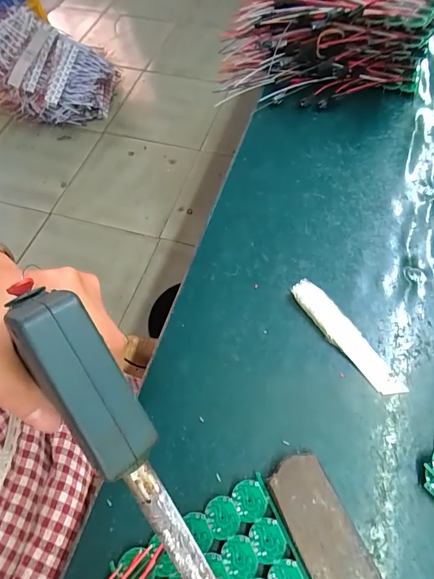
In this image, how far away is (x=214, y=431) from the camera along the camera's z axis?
0.861 ft

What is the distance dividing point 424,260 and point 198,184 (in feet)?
3.33

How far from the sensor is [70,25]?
7.354ft

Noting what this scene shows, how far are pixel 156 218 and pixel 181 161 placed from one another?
25.0 cm

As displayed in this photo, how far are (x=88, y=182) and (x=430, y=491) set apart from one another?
134.4 cm

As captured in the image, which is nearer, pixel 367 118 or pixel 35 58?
pixel 367 118

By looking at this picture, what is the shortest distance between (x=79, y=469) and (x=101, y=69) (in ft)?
5.13

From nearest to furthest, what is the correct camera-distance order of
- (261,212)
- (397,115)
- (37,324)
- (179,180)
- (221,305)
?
1. (37,324)
2. (221,305)
3. (261,212)
4. (397,115)
5. (179,180)

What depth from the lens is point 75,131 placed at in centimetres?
152.6

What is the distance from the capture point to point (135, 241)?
47.22 inches

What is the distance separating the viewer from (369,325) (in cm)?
27.8

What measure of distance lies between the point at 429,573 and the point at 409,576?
0.01 metres

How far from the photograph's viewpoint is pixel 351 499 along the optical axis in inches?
9.33

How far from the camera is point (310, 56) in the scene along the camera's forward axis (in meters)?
0.37

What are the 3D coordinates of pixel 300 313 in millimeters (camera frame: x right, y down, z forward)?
(67, 18, 292)

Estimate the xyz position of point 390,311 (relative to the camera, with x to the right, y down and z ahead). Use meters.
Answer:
(0.135, 0.016, 0.283)

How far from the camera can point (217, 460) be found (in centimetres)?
25.4

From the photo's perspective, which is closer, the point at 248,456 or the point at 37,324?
the point at 37,324

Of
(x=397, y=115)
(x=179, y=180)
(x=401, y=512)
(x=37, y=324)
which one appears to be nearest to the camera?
(x=37, y=324)

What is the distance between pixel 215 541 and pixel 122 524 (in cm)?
5.9

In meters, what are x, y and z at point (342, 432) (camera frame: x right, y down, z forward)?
(0.085, 0.095, 0.251)

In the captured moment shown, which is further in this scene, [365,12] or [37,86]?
[37,86]

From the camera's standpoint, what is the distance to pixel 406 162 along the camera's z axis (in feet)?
1.13
